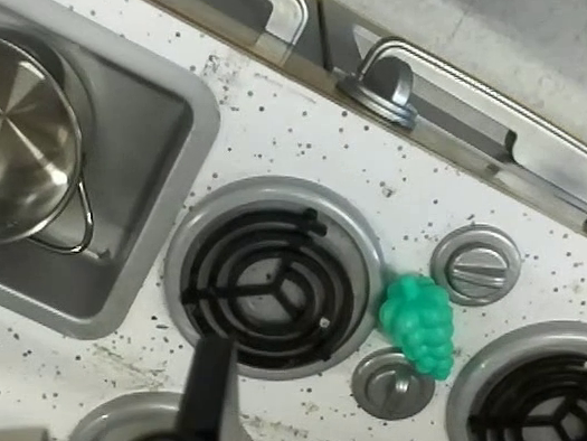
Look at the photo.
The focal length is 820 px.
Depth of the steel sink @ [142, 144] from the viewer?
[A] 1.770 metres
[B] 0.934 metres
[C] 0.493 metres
[C] 0.493 metres
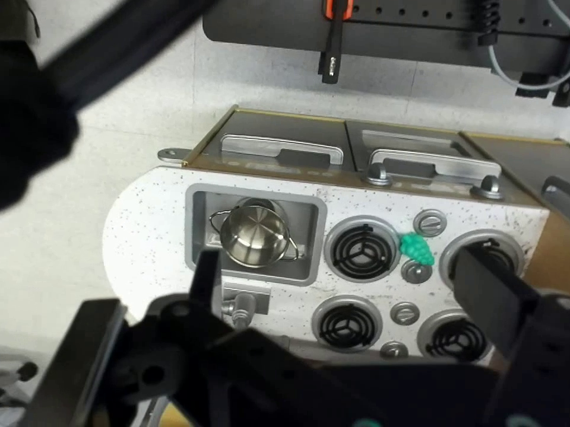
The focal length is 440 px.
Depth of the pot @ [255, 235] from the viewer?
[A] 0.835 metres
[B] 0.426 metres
[A] 0.835 metres
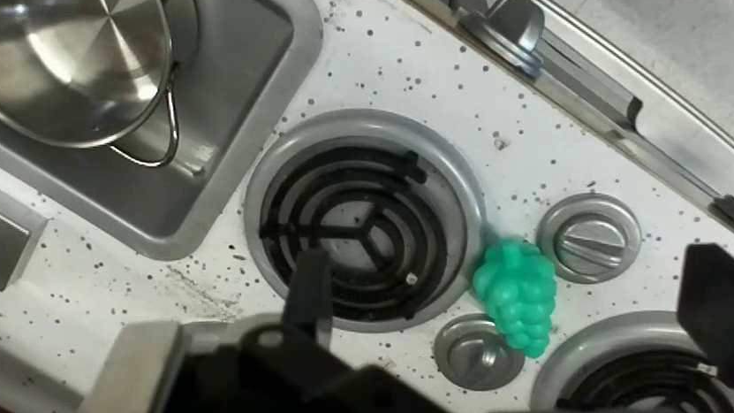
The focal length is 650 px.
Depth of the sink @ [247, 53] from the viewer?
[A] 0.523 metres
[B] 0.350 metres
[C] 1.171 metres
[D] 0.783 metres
[B] 0.350 metres
